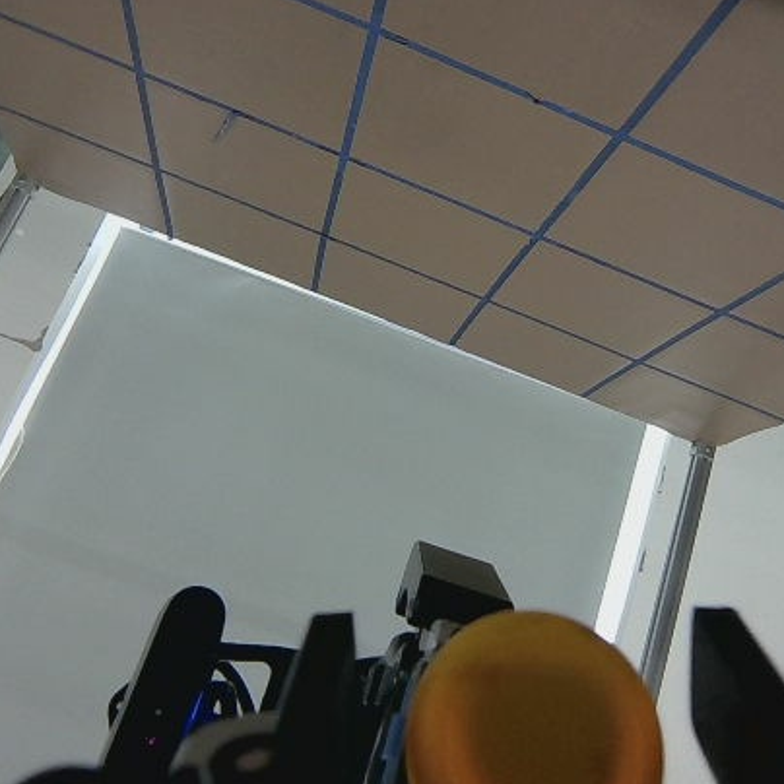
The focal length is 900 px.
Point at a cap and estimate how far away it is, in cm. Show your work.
Position in the image: (540, 722)
Opposite edges: (412, 705), (654, 705)
Span in the image = 654 - 412 = 242 px
Actual span ≈ 3.8 cm
Distance = focal length × actual span / span in the image = 900 × 3.8 / 242 = 14.1 cm
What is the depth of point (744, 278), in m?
0.99
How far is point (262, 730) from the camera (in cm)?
11.5
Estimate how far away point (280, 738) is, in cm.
11.2
